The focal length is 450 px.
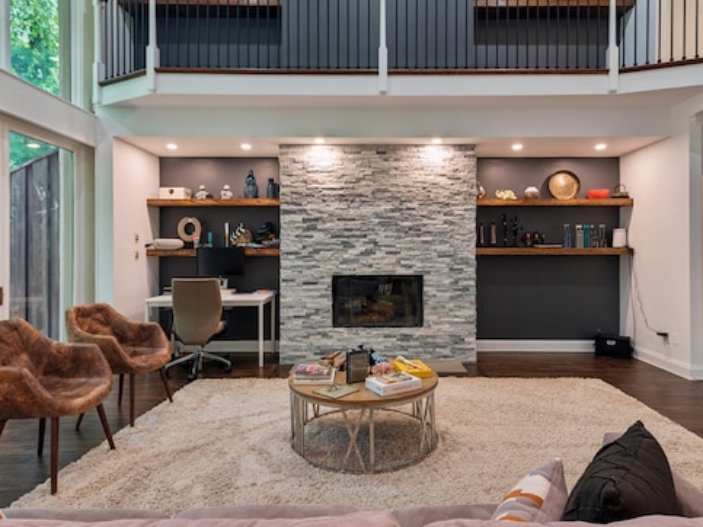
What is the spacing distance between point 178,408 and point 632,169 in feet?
17.5

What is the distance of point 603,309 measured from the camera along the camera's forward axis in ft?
17.6

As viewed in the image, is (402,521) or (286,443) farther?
(286,443)

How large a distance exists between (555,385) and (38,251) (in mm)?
4787

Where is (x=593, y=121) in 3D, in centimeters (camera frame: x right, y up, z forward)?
(246, 145, 442)

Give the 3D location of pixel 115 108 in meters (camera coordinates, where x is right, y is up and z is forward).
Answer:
(-2.41, 1.59, 4.67)

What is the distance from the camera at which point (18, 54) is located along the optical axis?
389 cm

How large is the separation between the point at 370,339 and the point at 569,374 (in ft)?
6.76

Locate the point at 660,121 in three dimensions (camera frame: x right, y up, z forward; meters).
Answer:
(3.13, 1.44, 4.37)

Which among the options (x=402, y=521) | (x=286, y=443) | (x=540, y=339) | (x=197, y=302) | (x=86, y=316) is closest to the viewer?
(x=402, y=521)

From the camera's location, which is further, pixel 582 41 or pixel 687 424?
pixel 582 41

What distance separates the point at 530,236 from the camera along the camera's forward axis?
523 centimetres

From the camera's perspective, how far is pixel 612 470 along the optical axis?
0.91m

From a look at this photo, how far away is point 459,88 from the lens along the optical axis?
13.6 ft

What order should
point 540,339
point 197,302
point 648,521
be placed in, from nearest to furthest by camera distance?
point 648,521 → point 197,302 → point 540,339

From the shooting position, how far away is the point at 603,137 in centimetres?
445

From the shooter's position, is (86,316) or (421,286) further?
(421,286)

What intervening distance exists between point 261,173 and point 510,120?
2.94 m

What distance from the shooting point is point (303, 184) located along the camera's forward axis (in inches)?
194

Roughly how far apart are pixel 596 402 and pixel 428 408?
164cm

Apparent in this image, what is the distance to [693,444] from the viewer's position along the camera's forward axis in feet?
8.75

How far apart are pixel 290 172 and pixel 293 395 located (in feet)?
9.28

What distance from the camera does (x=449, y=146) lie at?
4.82 meters
